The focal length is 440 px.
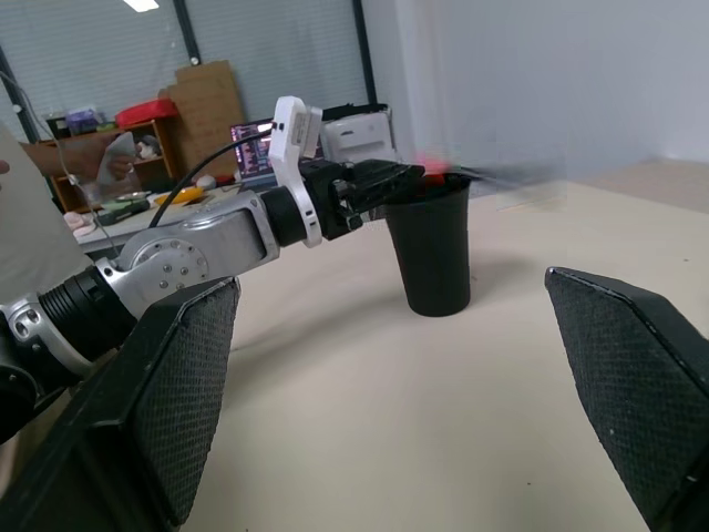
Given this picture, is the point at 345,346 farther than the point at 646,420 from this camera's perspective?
Yes

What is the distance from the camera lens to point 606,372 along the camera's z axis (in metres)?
0.078

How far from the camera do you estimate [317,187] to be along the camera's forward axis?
1.197 ft

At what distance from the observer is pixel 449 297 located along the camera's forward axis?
41.3cm

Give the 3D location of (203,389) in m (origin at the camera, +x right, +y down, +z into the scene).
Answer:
(-0.026, 0.022, 0.077)

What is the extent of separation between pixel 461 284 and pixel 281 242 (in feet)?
0.572

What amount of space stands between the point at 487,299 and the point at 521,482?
0.712ft

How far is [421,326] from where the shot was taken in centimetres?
40.4

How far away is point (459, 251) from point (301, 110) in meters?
0.186

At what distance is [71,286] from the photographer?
0.293m

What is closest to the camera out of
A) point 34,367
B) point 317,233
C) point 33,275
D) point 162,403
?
point 162,403

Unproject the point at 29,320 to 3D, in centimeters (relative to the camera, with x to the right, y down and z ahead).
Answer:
(-20.7, 3.7, 27.7)

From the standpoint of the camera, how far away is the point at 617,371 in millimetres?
75

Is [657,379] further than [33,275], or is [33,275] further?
[33,275]

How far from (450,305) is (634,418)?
348 mm

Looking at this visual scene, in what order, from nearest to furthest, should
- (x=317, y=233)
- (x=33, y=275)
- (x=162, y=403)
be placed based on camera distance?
(x=162, y=403) → (x=317, y=233) → (x=33, y=275)

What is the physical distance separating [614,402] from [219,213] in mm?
312

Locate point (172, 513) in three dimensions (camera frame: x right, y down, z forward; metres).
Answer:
(-0.027, 0.038, 0.065)

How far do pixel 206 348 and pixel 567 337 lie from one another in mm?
75

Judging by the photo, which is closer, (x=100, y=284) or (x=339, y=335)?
(x=100, y=284)

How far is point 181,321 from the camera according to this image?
0.235 feet

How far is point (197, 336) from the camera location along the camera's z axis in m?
0.077

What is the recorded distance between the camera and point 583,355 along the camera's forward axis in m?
0.086
